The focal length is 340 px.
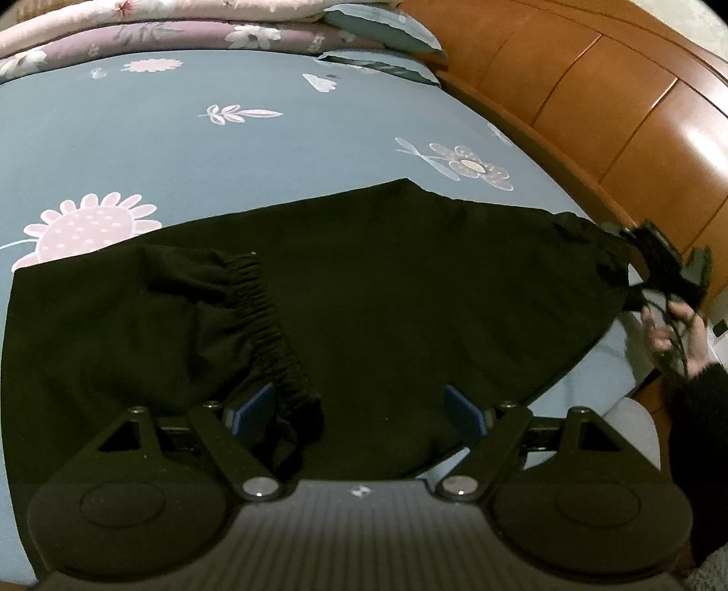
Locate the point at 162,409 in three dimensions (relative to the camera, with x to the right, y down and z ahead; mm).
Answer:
(-103, 53, 150)

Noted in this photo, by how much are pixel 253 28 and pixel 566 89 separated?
0.850m

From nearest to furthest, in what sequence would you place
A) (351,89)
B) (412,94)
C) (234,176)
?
(234,176) → (351,89) → (412,94)

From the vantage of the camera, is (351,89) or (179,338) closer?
(179,338)

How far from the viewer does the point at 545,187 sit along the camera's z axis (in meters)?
0.599

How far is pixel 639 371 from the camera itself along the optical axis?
0.328m

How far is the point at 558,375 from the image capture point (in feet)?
0.884

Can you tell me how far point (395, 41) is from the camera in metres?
0.827

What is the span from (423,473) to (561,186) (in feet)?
2.457

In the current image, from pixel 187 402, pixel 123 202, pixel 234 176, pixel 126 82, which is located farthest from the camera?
pixel 126 82

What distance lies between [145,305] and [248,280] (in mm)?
68

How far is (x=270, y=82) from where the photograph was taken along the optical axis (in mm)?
523

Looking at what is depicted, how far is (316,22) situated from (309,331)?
1036 millimetres

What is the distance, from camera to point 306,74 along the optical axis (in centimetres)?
61.5

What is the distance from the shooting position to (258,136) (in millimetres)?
372

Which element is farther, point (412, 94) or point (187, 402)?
point (412, 94)

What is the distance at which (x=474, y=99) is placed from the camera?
832mm

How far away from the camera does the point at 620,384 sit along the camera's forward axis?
299 millimetres

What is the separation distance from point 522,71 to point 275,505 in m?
1.039

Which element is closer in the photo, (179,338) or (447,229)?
(179,338)

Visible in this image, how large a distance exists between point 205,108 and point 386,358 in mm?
435

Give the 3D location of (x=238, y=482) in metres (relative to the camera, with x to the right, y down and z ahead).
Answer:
(-0.025, 0.037, 0.061)

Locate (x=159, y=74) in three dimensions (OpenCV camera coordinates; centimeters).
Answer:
(-39.6, -45.8, 45.9)
